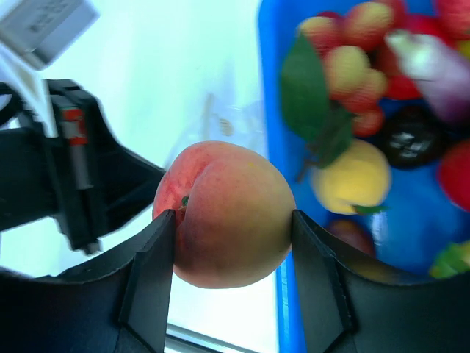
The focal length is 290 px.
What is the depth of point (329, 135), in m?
0.271
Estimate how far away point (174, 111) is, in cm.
45.3
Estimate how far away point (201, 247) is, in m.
0.123
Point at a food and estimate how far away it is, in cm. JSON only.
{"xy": [233, 220], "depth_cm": 12.2}
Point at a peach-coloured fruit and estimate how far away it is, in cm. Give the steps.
Location: (346, 62)
Edge pixels: (341, 45), (352, 92)
Apparent size = √((352 - 341)² + (92 - 45)²) = 48 px
Actual size ≈ 3.5 cm
Distance from the camera = focal length × actual size / apparent size = 290 × 3.5 / 48 = 21.1 cm
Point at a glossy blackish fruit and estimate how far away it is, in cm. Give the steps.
Location: (412, 140)
Edge pixels: (394, 115), (428, 162)
Apparent size = √((428 - 394)² + (162 - 115)²) = 58 px
Actual size ≈ 5.8 cm
Distance from the camera = focal length × actual size / apparent size = 290 × 5.8 / 58 = 29.0 cm
